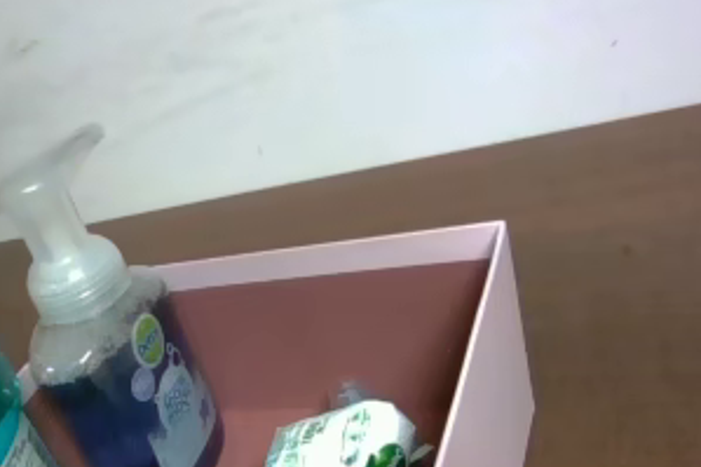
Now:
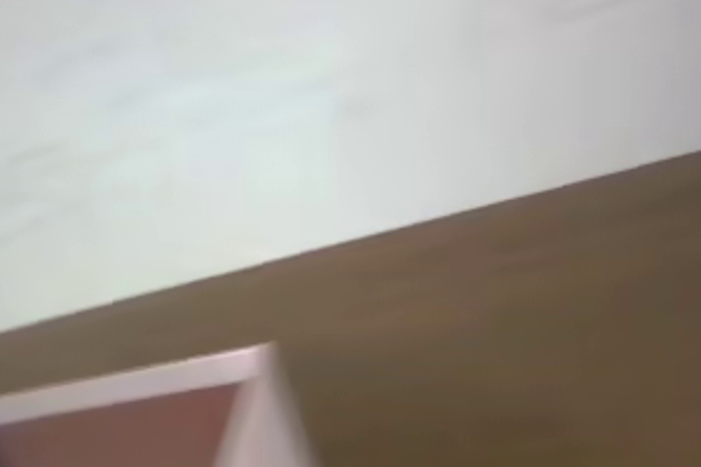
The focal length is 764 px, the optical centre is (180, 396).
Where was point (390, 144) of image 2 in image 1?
[644, 14]
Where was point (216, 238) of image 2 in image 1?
[416, 118]
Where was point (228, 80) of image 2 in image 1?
out of view
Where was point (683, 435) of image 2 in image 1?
out of view
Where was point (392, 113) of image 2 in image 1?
out of view
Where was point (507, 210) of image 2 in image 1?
out of view
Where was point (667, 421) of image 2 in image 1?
out of view
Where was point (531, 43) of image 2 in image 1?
out of view
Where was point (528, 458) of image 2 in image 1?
out of view
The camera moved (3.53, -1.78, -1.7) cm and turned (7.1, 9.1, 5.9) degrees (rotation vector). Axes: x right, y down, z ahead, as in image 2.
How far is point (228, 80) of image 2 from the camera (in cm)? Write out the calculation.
In image 1: out of view, so can't triangulate
Estimated depth ≈ 56.3 cm
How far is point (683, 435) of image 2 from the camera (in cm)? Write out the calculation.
In image 1: out of view, so can't triangulate
Estimated depth ≈ 31.8 cm
